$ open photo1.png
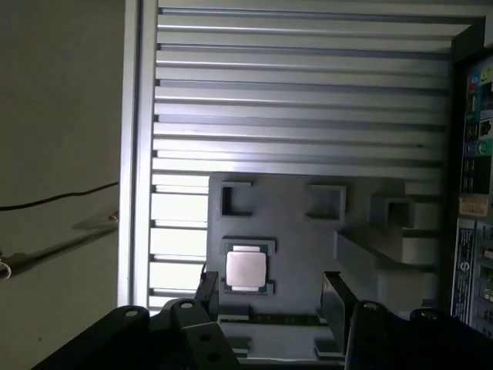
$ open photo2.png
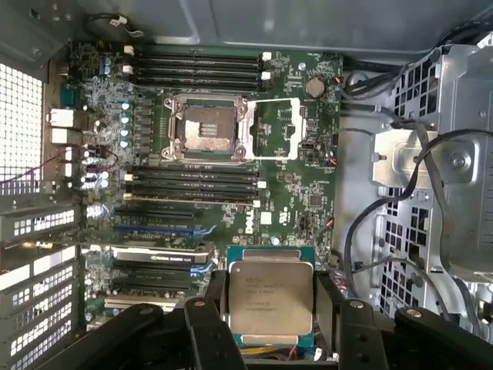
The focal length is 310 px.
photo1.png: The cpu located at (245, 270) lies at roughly 324 mm from the camera.
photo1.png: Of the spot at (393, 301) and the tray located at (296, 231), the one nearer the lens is the spot at (393, 301).
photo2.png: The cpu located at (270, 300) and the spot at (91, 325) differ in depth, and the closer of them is the cpu located at (270, 300).
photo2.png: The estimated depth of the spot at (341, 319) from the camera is 101 mm.
